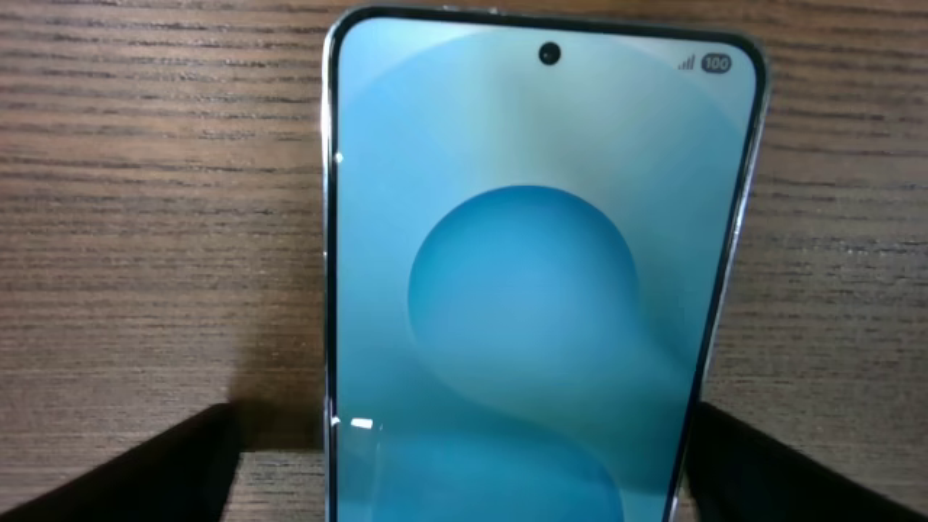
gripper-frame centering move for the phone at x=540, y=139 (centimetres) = 1.3 right, then 5.6 up
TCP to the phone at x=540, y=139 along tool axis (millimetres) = 9
